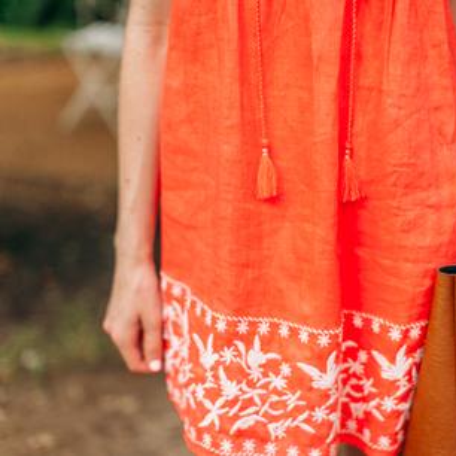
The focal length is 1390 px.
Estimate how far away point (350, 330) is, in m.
1.873
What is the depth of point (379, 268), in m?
1.814
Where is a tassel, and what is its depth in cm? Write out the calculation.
Location: (266, 176)
Edge pixels: (266, 146), (266, 198)
Span in the image = 198 - 146 = 52 px
Physical span: about 6.6 cm
Depth = focal length * physical span / span in the image = 1390 * 6.6 / 52 = 176.4 cm
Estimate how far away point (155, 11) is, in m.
1.849
